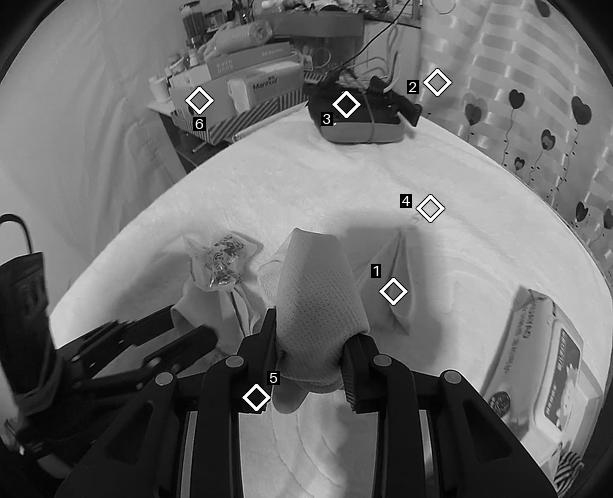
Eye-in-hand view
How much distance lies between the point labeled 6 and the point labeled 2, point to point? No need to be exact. The distance from the point labeled 6 to the point labeled 2 is 0.46 metres.
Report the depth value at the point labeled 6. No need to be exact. Along the camera's viewing axis, the point labeled 6 is 0.33 metres out.
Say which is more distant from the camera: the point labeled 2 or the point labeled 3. Measured from the camera, the farther of the point labeled 2 and the point labeled 3 is the point labeled 2.
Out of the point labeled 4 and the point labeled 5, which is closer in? For the point labeled 4 versus the point labeled 5, closer to the camera is the point labeled 5.
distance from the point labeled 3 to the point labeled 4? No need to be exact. The distance from the point labeled 3 to the point labeled 4 is 0.18 metres.
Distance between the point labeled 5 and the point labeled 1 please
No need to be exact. A straight line from the point labeled 5 to the point labeled 1 would be 0.13 metres long.
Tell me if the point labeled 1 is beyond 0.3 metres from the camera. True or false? false
